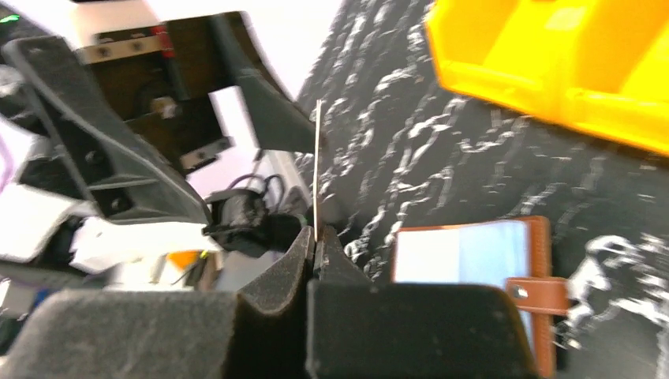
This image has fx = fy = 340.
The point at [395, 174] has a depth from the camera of 399 millimetres.
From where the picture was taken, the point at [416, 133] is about 384 millimetres away.
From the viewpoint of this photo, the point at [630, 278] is 204 millimetres away.
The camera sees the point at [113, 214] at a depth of 196 millimetres.
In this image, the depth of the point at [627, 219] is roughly 212 millimetres.
